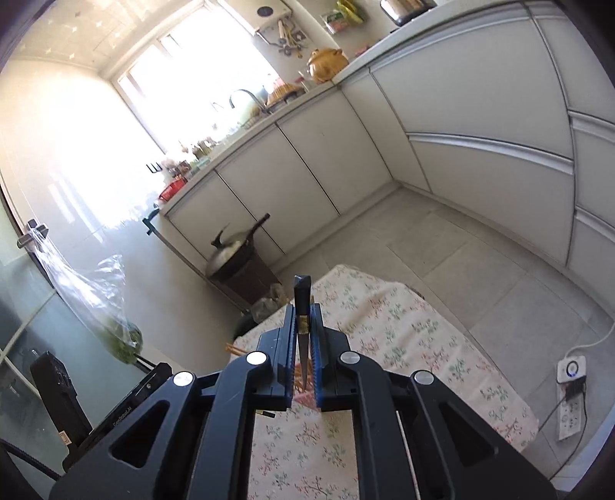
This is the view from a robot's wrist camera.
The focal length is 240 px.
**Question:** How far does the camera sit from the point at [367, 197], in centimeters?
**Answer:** 138.9 cm

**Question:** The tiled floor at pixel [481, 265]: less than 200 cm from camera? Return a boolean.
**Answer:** true

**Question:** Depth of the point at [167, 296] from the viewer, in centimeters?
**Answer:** 89.2 cm

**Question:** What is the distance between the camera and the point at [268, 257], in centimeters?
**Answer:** 145.7 cm

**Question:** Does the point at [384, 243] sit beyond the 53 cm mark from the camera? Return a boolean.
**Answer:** true

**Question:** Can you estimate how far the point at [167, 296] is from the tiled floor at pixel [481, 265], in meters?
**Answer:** 1.250 m

